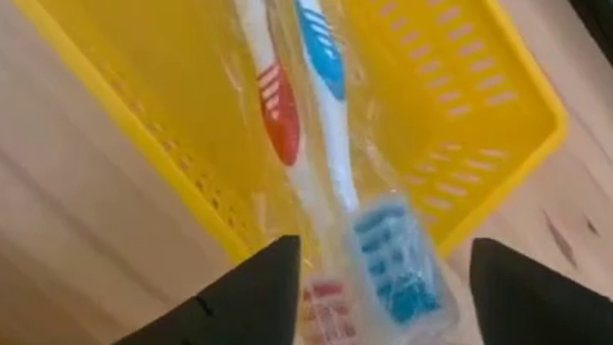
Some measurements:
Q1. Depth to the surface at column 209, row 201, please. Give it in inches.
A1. 5.3 inches

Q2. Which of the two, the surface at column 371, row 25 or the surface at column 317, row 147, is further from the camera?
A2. the surface at column 371, row 25

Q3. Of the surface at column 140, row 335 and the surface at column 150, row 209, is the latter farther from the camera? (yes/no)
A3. yes

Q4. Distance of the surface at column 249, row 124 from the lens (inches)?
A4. 7.3 inches

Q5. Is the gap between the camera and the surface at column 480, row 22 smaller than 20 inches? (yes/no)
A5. yes

